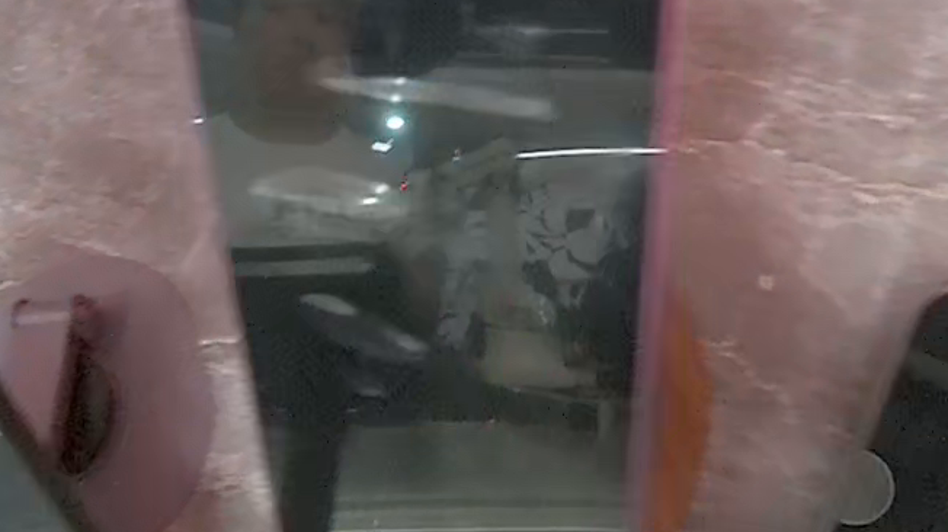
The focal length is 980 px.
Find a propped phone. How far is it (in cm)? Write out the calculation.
Position in the image: (426, 250)
Edges: (233, 289), (668, 255)
Size in pixels = sqrt((668 - 233)^2 + (289 - 255)^2) = 436 px
True size: about 7.1 cm
Distance from the camera = focal length * true size / size in pixels = 980 * 7.1 / 436 = 16.0 cm
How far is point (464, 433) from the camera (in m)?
0.175
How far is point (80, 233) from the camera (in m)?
0.289
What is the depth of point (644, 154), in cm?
13.9
